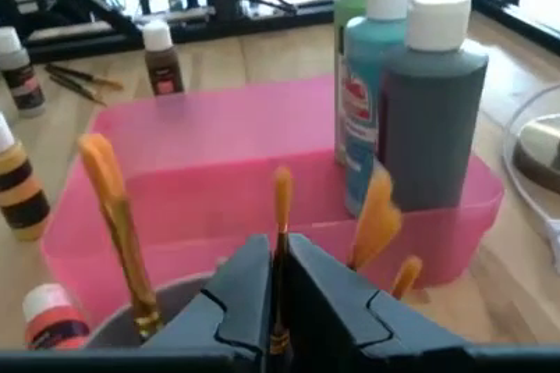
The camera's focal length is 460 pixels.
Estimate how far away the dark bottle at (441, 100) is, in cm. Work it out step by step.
True span: about 4.5 cm
Endpoints: (382, 89), (478, 107)
Span in the image = sqrt((478 - 382)^2 + (107 - 89)^2) = 98 px
Distance from the camera = focal length * true span / span in the image = 460 * 4.5 / 98 = 21.1 cm
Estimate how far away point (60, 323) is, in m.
0.242
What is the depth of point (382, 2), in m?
0.242
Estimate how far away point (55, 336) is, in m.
0.235
